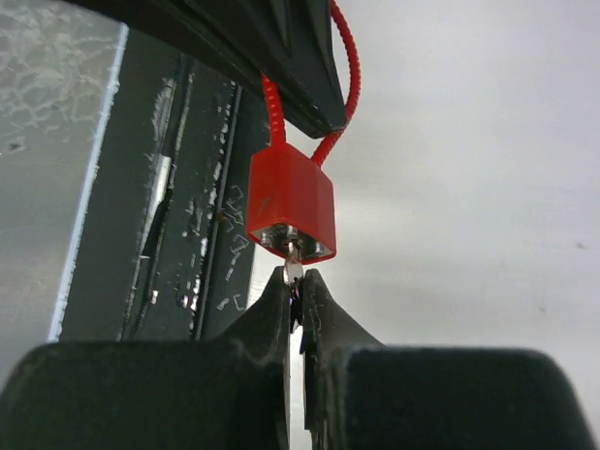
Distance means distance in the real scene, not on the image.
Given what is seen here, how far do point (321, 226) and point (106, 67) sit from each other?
1.182 feet

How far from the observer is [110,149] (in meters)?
0.359

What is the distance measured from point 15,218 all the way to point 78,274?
8.9 centimetres

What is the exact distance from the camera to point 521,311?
29.7cm

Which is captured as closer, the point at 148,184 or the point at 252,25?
the point at 252,25

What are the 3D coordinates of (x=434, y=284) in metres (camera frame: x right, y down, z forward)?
(0.110, 0.049, 0.308)

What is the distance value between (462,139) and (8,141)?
1.424 ft

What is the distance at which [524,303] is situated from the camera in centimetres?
29.8

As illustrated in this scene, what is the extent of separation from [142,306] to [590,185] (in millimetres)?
394

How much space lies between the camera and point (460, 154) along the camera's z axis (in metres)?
0.329

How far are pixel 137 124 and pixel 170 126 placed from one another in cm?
3.2

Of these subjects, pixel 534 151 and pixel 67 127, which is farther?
pixel 67 127

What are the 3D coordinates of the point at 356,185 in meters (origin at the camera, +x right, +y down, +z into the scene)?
(0.049, -0.034, 0.333)

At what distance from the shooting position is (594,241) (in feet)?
0.993

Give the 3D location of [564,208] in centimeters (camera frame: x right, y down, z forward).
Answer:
(21.9, -1.3, 31.0)

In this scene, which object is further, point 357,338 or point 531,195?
point 531,195

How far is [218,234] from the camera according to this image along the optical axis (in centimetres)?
35.4

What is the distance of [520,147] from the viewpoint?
12.79 inches

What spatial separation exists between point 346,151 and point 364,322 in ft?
0.488

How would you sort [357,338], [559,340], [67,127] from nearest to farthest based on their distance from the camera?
[357,338], [559,340], [67,127]

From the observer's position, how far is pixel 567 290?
0.975 feet

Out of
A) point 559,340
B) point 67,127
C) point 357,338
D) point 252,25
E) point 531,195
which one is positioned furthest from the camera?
point 67,127

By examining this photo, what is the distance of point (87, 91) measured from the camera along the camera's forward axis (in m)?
0.376
